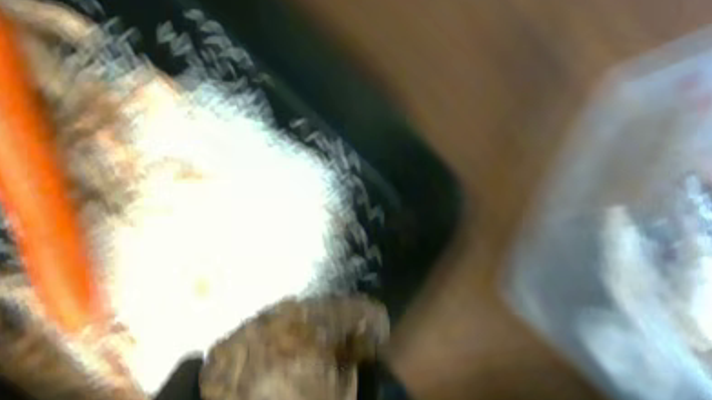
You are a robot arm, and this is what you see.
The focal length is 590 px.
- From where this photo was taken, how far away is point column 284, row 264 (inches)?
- 10.7 in.
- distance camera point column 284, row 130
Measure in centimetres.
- 27.6 cm.
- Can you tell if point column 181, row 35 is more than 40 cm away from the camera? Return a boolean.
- False
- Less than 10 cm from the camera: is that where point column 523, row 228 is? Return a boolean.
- False
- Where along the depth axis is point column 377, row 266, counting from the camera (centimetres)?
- 29.3 cm.
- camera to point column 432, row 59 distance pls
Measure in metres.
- 0.322 m.
